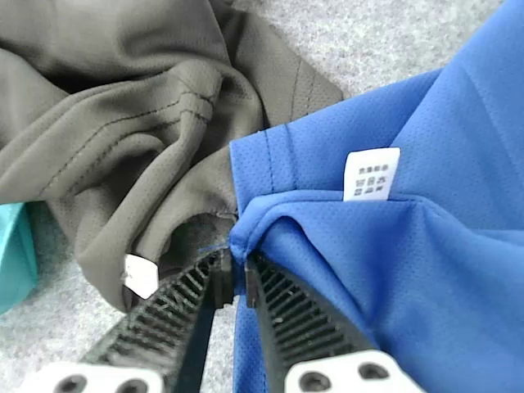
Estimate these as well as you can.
Question: How wide is the white tag, so I know how far to open the claw? (in centimeters)
Answer: 1.4

Question: What depth would a depth sensor at the camera report for the white tag? (in centimeters)
Answer: 9.5

